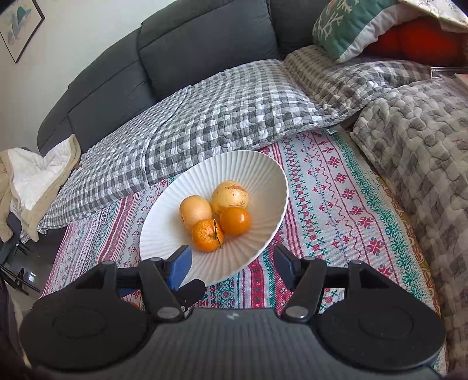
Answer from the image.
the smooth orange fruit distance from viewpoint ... 23.6 cm
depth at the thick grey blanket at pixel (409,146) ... 17.7 cm
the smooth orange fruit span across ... 3.5 cm
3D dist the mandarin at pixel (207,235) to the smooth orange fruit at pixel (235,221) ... 3.5 cm
